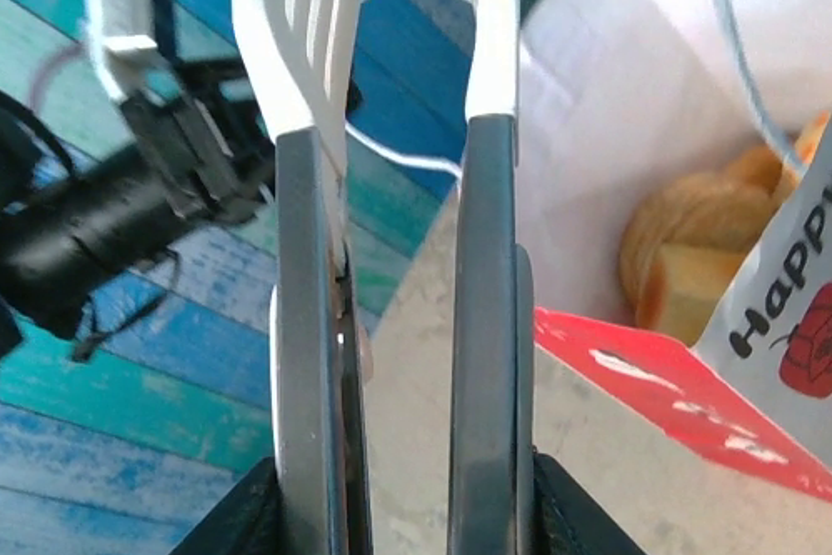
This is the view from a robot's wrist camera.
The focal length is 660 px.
**Question:** Identify the fake bread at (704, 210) and give its position relative to the camera as x, y, z in cm, using the axes x right, y down, z forward.
**Answer:** (16.0, -2.9, 33.6)

